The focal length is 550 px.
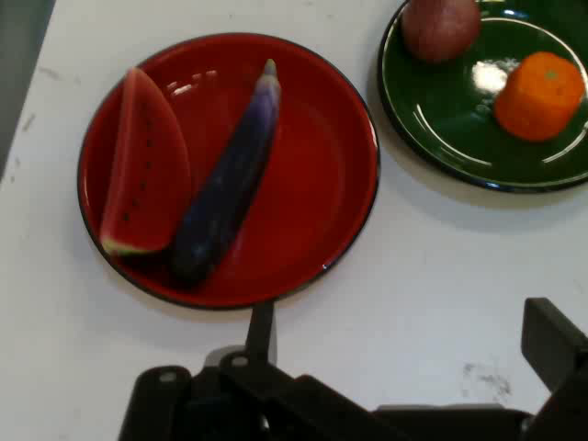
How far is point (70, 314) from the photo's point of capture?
17.44 inches

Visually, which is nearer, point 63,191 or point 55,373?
point 55,373

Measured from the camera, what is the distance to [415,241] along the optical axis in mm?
448

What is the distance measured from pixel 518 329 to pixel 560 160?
14.5 cm

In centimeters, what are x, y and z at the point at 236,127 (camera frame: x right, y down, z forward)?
(-4.8, -7.7, 46.1)

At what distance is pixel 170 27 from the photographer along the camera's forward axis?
1.767 feet

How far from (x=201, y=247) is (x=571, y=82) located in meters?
0.312

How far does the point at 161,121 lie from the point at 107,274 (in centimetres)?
13.1

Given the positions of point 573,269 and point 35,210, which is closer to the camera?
point 573,269

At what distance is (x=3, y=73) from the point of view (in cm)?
80.1

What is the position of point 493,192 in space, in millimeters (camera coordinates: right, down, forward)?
(163, -22, 459)

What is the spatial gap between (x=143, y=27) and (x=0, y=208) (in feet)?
0.703

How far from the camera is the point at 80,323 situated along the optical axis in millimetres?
440

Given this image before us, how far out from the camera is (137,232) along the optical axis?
385 millimetres

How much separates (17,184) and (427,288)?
1.175 ft

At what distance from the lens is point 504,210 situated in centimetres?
45.2

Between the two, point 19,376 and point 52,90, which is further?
point 52,90

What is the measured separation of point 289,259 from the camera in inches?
17.51

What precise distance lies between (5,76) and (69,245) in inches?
18.32

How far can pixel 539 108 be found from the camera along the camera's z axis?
43.6cm

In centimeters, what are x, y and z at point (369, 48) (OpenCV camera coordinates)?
(6.9, -15.9, 51.6)
